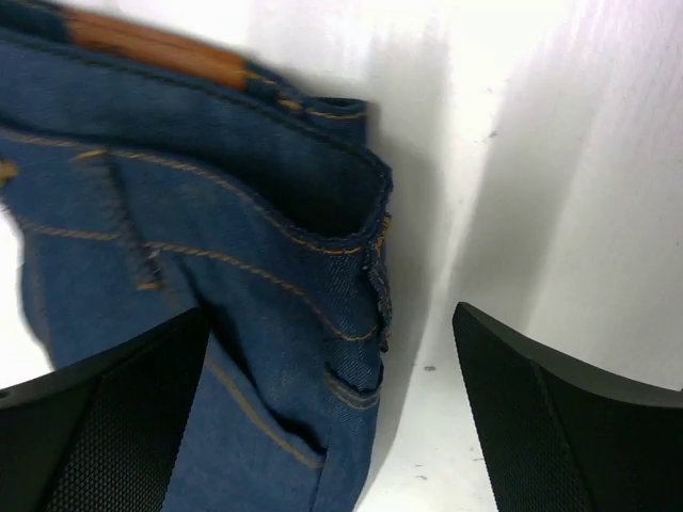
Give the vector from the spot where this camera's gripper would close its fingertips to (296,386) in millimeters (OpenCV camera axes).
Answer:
(-16, 36, 33)

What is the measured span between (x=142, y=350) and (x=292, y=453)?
5.16 inches

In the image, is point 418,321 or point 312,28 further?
point 418,321

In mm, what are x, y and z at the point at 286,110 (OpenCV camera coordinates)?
(-18, -47, 132)

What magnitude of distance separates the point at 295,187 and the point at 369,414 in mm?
98

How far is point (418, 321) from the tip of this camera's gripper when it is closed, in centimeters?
4.2

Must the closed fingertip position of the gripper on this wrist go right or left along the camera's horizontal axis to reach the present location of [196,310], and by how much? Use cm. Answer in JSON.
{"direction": "left", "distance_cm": 4.4}

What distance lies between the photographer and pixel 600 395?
68 mm

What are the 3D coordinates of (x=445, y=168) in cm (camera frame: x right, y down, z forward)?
(3.2, -2.9, 13.2)

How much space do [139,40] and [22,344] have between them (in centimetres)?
31.8

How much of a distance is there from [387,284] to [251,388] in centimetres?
8.4

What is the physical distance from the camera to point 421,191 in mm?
140

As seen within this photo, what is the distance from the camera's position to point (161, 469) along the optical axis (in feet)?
0.350

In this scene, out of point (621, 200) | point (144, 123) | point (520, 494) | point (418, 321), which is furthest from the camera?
point (418, 321)

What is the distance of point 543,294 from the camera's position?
0.471 ft

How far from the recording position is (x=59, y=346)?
213mm

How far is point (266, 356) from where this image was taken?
0.179m

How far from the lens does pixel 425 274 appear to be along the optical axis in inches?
6.19

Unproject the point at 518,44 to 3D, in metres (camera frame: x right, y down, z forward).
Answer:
(0.045, -0.056, 0.108)

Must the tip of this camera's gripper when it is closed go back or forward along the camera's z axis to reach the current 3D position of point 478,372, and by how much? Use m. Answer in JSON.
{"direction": "back", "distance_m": 0.032}

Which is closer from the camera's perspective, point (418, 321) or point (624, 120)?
point (624, 120)

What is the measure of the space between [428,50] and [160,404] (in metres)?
0.119

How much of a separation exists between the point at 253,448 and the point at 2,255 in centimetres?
21.3

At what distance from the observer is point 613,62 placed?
10.3 cm

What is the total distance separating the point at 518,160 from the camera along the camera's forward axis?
123mm

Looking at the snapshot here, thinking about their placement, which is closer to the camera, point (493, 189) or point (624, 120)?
point (624, 120)

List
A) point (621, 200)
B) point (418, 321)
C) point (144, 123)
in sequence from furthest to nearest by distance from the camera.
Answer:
point (418, 321) > point (144, 123) > point (621, 200)
